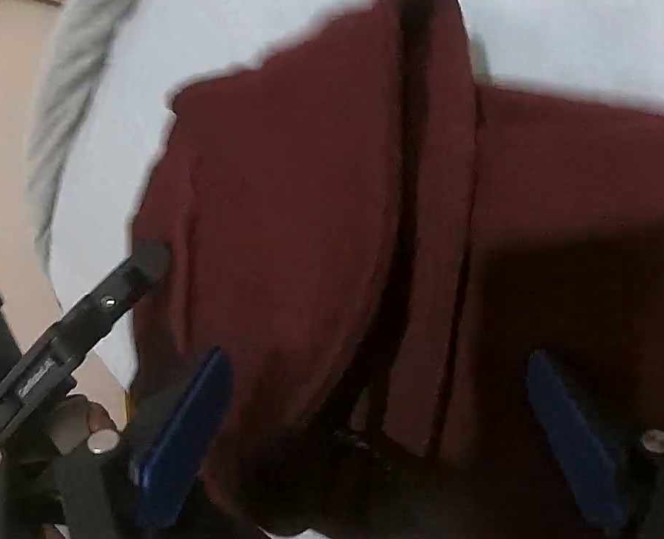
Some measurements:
- straight-line distance pixel (529, 85) to pixel (54, 267) (m): 0.842
- pixel (562, 84) depth value (m): 0.145
- depth at pixel (529, 85) (m): 0.157
- pixel (507, 53) camera range (m): 0.165
- foreground pick, pixel (85, 8) vs pixel (616, 472): pixel (616, 472)
- which nearer pixel (54, 267) vs pixel (119, 221): pixel (119, 221)
